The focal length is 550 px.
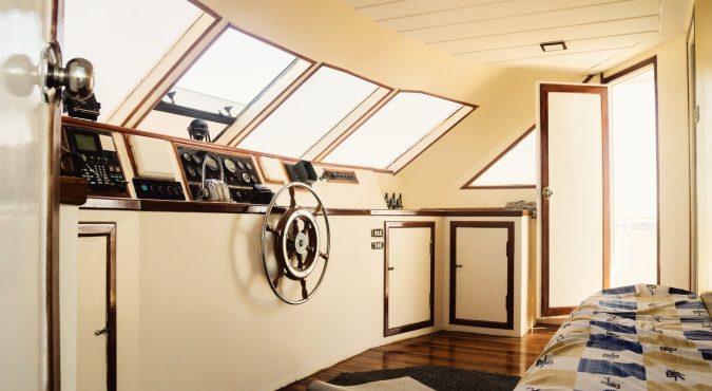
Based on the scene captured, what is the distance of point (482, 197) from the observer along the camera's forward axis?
513cm

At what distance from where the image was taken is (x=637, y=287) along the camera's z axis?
2186 mm

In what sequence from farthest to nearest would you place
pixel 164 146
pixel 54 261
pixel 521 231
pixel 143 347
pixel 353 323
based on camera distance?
pixel 521 231
pixel 353 323
pixel 164 146
pixel 143 347
pixel 54 261

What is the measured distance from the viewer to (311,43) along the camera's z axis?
3219 millimetres

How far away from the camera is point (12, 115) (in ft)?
1.60

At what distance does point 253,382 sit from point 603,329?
1.70 m

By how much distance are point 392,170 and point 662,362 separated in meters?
4.04

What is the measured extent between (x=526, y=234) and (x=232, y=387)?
9.33ft

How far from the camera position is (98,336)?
182 centimetres

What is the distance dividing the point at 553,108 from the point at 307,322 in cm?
267

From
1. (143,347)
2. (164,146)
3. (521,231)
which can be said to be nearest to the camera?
(143,347)

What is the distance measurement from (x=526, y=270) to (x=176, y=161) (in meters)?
2.91

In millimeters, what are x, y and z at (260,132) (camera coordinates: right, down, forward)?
(-693, -453, 3969)

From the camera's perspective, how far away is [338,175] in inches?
172

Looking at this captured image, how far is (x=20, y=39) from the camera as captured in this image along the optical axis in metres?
0.52

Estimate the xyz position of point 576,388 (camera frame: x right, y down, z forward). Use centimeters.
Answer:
(41, 36, 103)

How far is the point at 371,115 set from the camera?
4383 millimetres

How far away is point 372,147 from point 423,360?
2.13 metres

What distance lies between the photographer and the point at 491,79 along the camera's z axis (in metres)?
4.55

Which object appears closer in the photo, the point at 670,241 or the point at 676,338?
the point at 676,338

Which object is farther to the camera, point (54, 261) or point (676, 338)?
point (676, 338)

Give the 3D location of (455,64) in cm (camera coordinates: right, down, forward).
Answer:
(76, -100, 421)

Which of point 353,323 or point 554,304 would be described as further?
point 554,304
